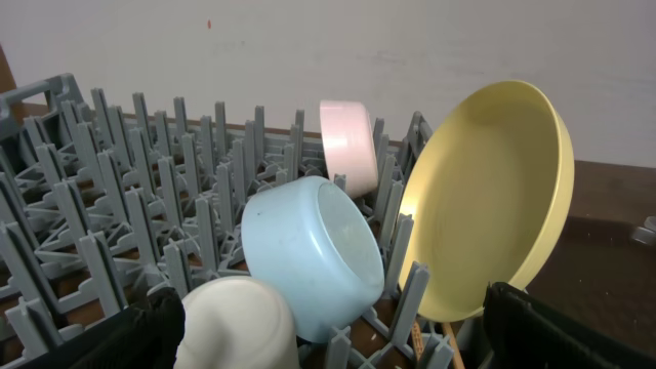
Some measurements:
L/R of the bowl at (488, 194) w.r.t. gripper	right
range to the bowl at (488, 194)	0.254 meters
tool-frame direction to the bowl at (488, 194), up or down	down
